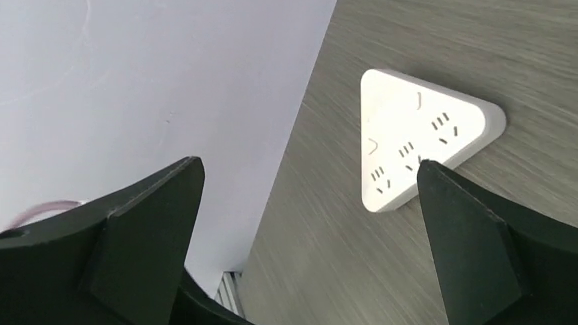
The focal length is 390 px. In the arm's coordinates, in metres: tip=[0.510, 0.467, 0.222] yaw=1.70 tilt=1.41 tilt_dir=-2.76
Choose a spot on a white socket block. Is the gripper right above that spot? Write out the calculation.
White socket block: pixel (415, 120)
Going straight down, the gripper lands at: (571, 211)
Gap right in the image ≈ -0.085 m
Gap up in the image ≈ 0.083 m
Image right, in the arm's axes = (cos(yaw), sin(yaw)) = (cos(1.70), sin(1.70)) = (-0.129, 0.992)
Image up, in the arm's axes = (-sin(yaw), cos(yaw)) = (-0.992, -0.129)
Move = gap right × image right + gap up × image up = -0.085 × (-0.129, 0.992) + 0.083 × (-0.992, -0.129) = (-0.071, -0.095) m
Target = tip + move = (0.510, 0.467) + (-0.071, -0.095) = (0.439, 0.372) m
Distance to move = √((-0.071)² + (-0.095)²) = 0.119 m
Lined up (within 0.02 m)? 0.119 ≥ 0.02, so no
